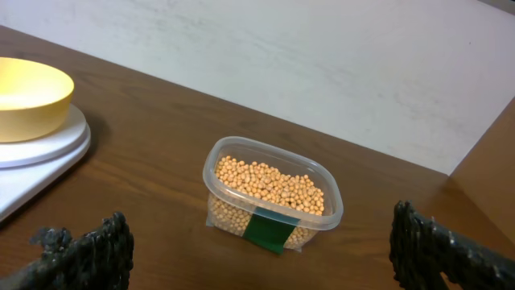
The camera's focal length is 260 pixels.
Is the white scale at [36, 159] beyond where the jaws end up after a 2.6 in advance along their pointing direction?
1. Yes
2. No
1

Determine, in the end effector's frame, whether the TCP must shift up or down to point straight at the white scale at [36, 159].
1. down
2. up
1

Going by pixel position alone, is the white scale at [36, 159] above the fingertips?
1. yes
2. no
1

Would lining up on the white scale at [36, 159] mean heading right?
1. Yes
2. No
2

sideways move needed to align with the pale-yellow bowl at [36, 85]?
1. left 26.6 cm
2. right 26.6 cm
1

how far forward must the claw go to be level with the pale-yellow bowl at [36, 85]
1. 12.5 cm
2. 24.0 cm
2

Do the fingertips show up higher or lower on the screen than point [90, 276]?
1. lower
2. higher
2

